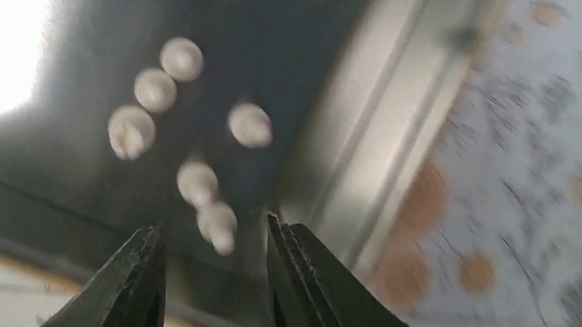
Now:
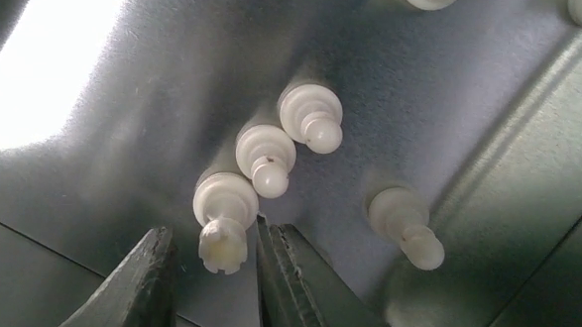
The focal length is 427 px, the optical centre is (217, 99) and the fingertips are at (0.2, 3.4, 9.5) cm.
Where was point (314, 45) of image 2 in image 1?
[179, 13]
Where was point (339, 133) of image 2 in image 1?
[200, 68]
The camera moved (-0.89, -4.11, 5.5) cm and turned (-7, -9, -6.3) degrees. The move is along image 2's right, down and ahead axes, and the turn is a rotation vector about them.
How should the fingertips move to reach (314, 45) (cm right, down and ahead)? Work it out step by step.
In image 1: (179, 13)
Lens distortion: small
Corrected for the turn = (179, 13) rotated by (7, 9, 6.3) degrees = (259, -43)
Parallax in y = -43 - 45 = -88 px
Pixels from centre = -43 - 99 = -142 px
Depth = (focal length * move down - pixels from centre * move ahead) / parallax = (427 * (-4.11) - (-142) * 5.5) / (-88) = (-1754.97 - (-781)) / (-88) = -973.97 / (-88) = 11.1 cm
Right of the camera = (x - centre x) * depth / focal length = (314 - 217) * 11.1 / 427 = 2.5 cm
Down from the camera = (y - centre y) * depth / focal length = (45 - 99) * 11.1 / 427 = -1.4 cm
Offset = (right, down, depth) - fingertips = (2.5, -1.4, 11.1) - (0.2, 3.4, 9.5) = (2.3, -4.8, 1.6) cm
Would the fingertips close on that exact spot? no
